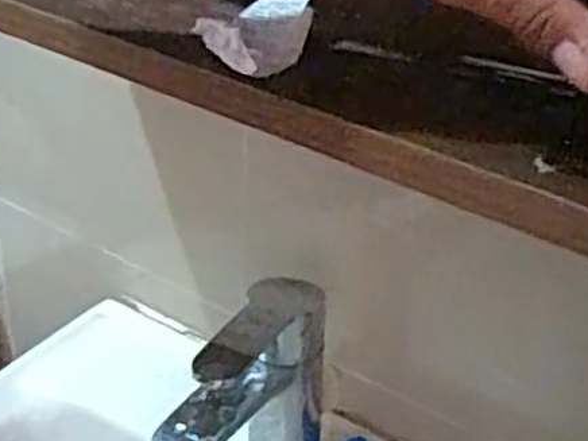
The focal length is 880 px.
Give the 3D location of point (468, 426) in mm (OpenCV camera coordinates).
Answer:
(121, 143, 596)

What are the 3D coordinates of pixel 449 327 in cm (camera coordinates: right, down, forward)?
(11.0, 7.6, 61.3)

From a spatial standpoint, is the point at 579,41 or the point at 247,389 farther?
the point at 247,389

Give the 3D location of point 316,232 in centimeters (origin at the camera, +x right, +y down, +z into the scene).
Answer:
(1.7, 0.9, 65.5)

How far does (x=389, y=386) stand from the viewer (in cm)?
62.2

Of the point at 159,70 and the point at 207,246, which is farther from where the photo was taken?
the point at 207,246

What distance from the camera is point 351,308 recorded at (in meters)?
0.641

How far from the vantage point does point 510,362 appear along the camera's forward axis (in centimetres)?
59.2

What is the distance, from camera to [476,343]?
0.603 m

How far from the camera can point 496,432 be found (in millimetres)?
585

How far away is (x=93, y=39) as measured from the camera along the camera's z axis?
453mm

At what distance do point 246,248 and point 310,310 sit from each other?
15.2 centimetres

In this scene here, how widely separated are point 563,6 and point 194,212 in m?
0.428

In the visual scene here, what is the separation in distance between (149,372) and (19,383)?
0.094m

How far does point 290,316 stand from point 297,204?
15.3 cm

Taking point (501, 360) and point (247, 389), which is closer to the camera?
point (247, 389)

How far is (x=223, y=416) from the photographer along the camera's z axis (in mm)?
513

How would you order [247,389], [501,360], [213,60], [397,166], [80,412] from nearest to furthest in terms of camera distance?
[397,166] < [213,60] < [247,389] < [501,360] < [80,412]

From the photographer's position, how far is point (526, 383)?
58.4cm

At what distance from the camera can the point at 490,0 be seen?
0.318m

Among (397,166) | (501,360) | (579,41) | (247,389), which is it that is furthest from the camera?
(501,360)

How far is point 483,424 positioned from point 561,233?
29.5 centimetres

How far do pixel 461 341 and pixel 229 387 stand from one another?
0.177 m
